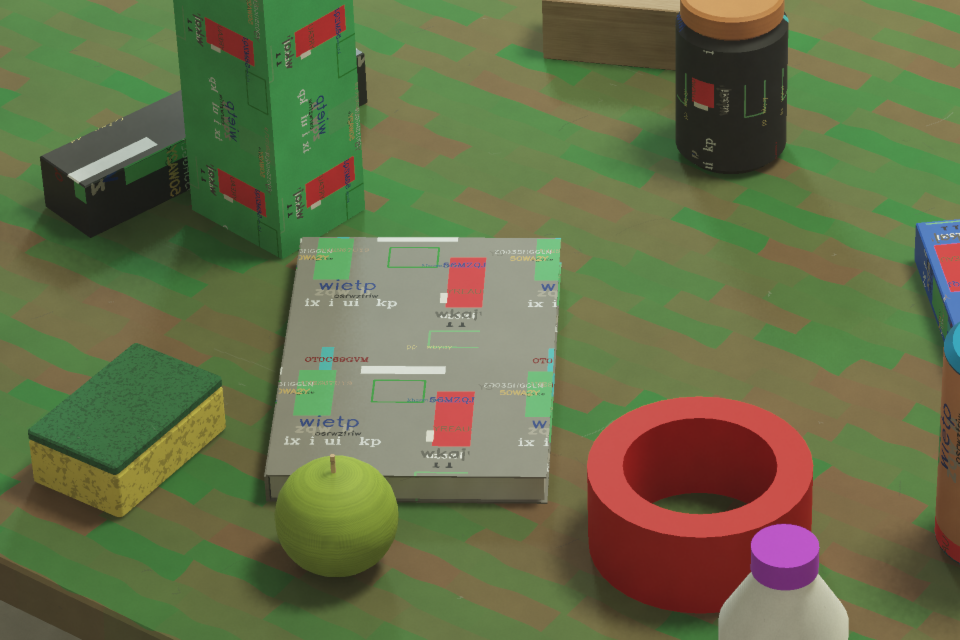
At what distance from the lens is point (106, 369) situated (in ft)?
6.547

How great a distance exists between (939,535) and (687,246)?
290 millimetres

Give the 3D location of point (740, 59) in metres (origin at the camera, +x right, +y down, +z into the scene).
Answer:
(0.144, -0.144, 2.131)

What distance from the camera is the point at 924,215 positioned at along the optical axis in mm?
2144

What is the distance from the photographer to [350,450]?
6.437 feet

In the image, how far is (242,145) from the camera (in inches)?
82.86

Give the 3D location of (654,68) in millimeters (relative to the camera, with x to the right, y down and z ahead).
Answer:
(103, -148, 2274)

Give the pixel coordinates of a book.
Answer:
(422, 365)

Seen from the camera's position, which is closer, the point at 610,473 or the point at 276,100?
the point at 610,473

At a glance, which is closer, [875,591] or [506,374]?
[875,591]

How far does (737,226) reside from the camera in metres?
2.141

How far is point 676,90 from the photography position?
2175 mm

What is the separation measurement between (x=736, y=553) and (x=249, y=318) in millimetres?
355

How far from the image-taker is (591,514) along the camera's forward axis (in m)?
1.897

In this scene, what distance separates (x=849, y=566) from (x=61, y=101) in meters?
0.614

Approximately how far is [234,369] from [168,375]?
67 mm

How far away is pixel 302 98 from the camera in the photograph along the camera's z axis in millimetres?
2085

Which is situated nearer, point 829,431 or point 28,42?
point 829,431
